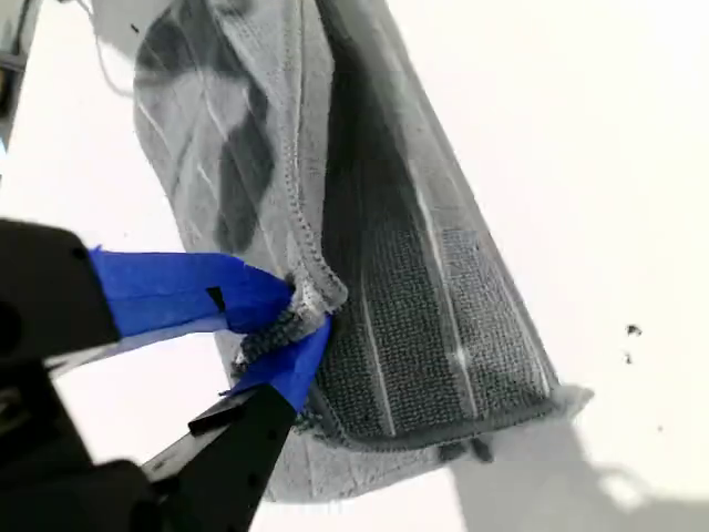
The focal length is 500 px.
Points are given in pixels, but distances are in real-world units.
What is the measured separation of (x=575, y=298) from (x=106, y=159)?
0.368 m

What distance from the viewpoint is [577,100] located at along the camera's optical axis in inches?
6.09

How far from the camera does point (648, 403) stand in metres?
0.139

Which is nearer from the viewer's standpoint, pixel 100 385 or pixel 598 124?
pixel 598 124

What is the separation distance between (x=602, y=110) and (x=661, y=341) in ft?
0.226

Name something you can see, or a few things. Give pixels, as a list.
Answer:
- towel [421, 311]

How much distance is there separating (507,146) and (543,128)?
0.042ft

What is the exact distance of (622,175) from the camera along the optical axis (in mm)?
146

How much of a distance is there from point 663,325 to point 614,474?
45mm

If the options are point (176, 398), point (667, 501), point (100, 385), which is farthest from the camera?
point (100, 385)

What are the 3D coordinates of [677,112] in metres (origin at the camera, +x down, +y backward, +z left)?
(-0.041, -0.136, -0.087)

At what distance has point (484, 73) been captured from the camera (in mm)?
176

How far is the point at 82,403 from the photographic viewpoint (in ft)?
1.316

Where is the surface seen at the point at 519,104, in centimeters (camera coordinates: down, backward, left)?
(-5.4, -16.8, -5.4)

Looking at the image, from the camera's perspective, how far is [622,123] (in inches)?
5.74

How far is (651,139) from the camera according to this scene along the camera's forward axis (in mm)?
141

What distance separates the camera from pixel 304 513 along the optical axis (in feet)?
0.741

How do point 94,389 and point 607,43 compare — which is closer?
point 607,43
